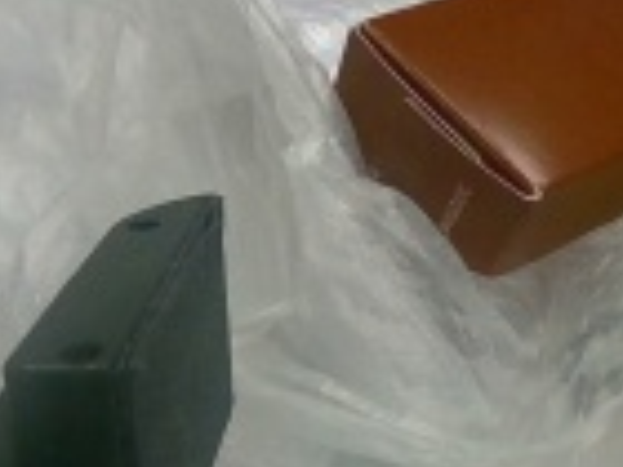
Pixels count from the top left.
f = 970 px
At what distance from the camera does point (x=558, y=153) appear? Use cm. approx. 16.5cm
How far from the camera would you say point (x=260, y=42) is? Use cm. approx. 12.4cm
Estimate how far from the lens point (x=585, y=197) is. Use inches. approx. 6.6in
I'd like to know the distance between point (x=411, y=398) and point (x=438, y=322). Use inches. approx. 0.6in
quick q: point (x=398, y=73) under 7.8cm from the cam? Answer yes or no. no
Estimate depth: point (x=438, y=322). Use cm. approx. 15.0cm
